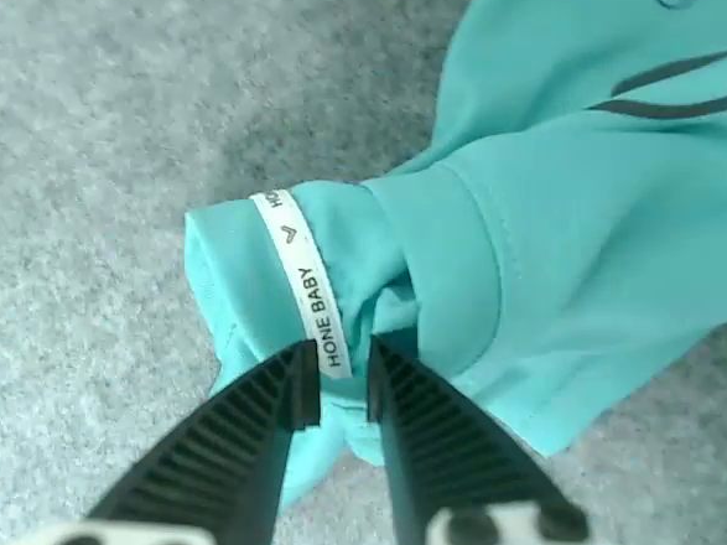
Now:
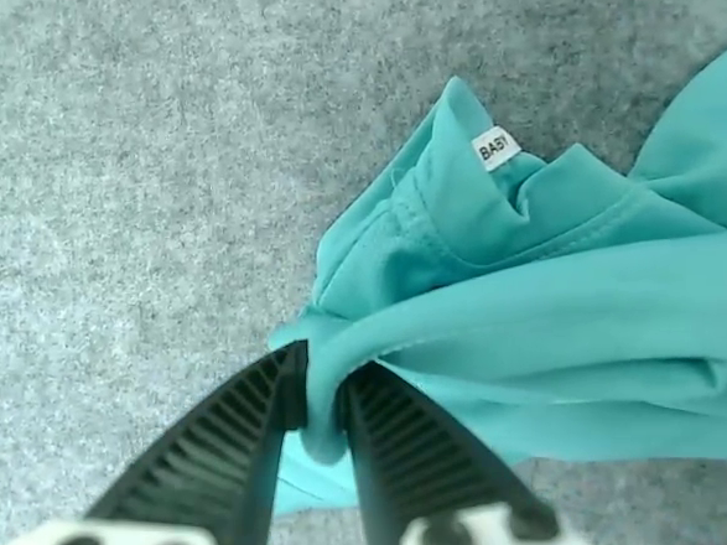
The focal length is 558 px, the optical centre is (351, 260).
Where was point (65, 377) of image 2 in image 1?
[60, 458]
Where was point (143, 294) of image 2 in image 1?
[91, 369]
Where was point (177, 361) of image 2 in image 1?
[140, 413]
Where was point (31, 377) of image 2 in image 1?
[34, 467]
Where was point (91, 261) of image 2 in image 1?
[39, 358]
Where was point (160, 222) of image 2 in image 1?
[80, 306]
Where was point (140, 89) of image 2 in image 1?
[16, 202]
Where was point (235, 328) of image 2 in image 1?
[176, 371]
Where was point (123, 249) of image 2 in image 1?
[60, 339]
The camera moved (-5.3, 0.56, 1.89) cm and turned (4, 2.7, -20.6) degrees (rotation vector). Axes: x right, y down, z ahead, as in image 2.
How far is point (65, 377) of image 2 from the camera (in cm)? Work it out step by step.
Match in image 1: (60, 458)
Lens distortion: small
With the camera's turn undone = (60, 458) rotated by (-4, -2.7, 20.6) degrees = (-42, 381)
Parallax in x = -42 - 65 = -107 px
Pixels from centre = -42 - 351 = -393 px
Depth = (focal length * move right - pixels from centre * move ahead) / parallax = (558 * (-5.3) - (-393) * 1.89) / (-107) = (-2957.4 - (-742.77)) / (-107) = -2214.63 / (-107) = 20.7 cm
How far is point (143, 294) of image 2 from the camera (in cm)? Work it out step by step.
Match in image 1: (91, 369)
Lens distortion: small
With the camera's turn undone = (91, 369) rotated by (-4, -2.7, 20.6) degrees = (26, 305)
Parallax in x = 26 - 143 = -117 px
Pixels from centre = 26 - 351 = -325 px
Depth = (focal length * move right - pixels from centre * move ahead) / parallax = (558 * (-5.3) - (-325) * 1.89) / (-117) = (-2957.4 - (-614.25)) / (-117) = -2343.15 / (-117) = 20.0 cm
